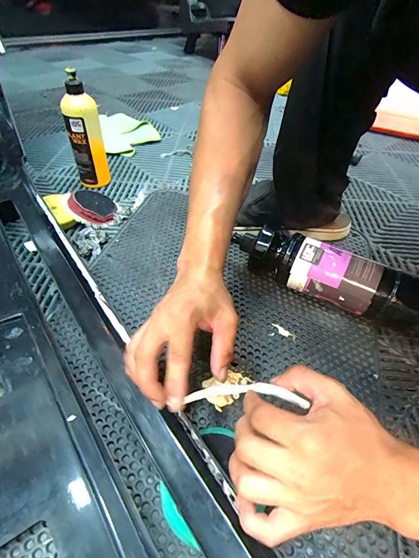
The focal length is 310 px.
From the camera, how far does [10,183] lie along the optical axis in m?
0.611

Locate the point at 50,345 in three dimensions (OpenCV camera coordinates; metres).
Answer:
(-0.204, 0.085, 0.399)

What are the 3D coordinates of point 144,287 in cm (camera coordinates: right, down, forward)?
(-10.0, 1.3, 47.6)

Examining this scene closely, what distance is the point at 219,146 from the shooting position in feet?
1.119

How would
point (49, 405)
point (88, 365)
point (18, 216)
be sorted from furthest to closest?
point (18, 216), point (88, 365), point (49, 405)

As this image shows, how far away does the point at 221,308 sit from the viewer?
0.320m

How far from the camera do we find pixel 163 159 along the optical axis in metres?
0.769

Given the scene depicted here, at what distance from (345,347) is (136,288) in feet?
1.018

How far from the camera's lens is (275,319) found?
446 millimetres

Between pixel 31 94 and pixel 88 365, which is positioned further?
pixel 31 94

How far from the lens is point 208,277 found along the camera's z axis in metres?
0.340

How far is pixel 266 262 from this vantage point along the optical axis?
17.90 inches

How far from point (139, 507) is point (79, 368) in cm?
16.8

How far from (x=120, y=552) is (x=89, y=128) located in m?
0.618

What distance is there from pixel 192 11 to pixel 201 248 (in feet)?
5.061

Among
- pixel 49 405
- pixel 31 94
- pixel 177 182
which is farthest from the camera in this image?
pixel 31 94

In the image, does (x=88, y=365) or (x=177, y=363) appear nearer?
(x=177, y=363)

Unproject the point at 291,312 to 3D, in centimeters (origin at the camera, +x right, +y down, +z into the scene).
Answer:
(12.1, 4.9, 45.7)

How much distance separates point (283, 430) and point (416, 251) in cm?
51.2

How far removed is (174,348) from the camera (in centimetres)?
28.2

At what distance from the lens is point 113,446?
1.064 feet

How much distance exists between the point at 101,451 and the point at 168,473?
0.262 feet

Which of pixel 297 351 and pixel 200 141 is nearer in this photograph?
pixel 200 141
